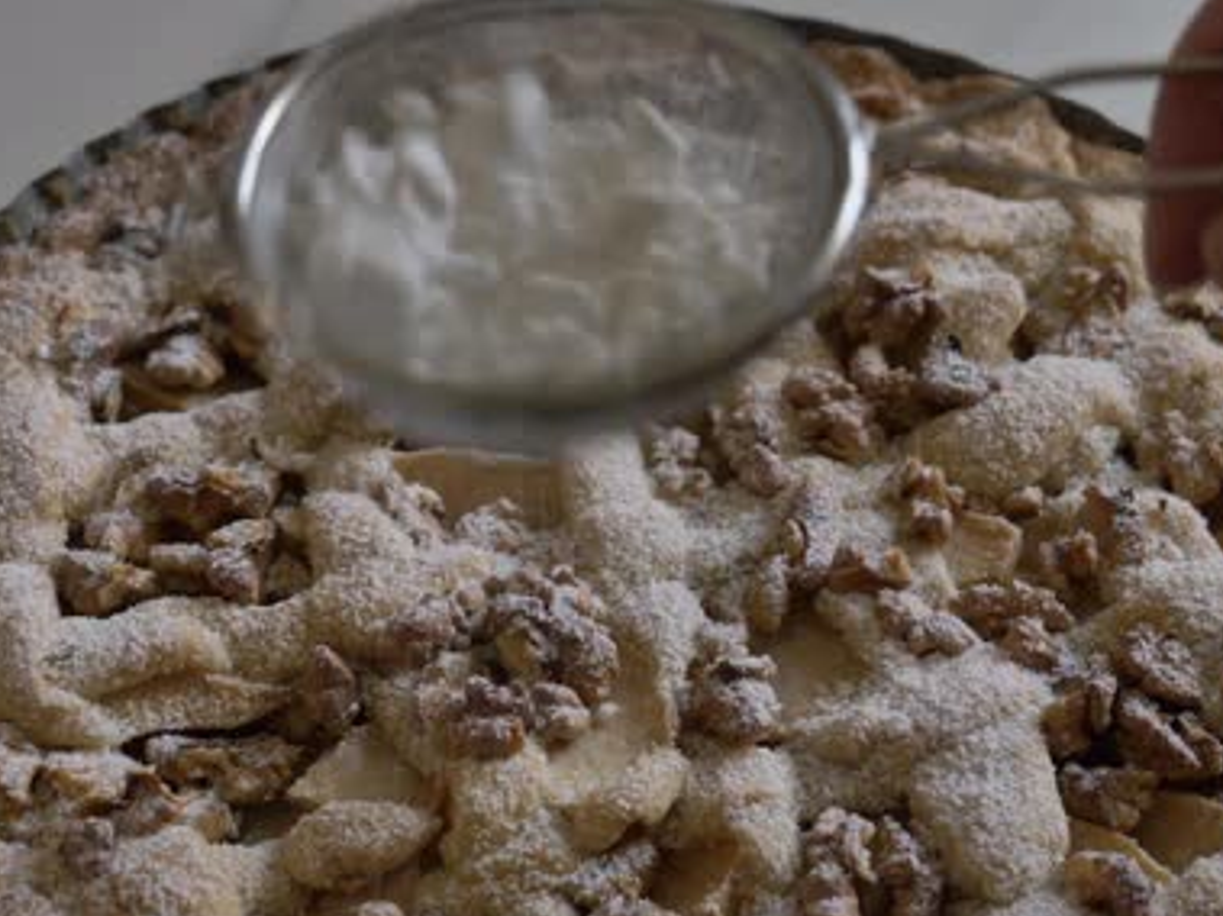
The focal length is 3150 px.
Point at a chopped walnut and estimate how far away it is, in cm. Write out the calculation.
Location: (227, 766)
Endpoints: (143, 753), (298, 772)
Span in pixels = √((298 − 143)² + (772 − 753)²) = 156 px
Physical span ≈ 2.5 cm
Depth = focal length × physical span / span in pixels = 3150 × 2.5 / 156 = 50.5 cm
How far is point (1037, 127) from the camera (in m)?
0.595
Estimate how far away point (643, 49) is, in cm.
49.3
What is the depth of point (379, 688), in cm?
51.2
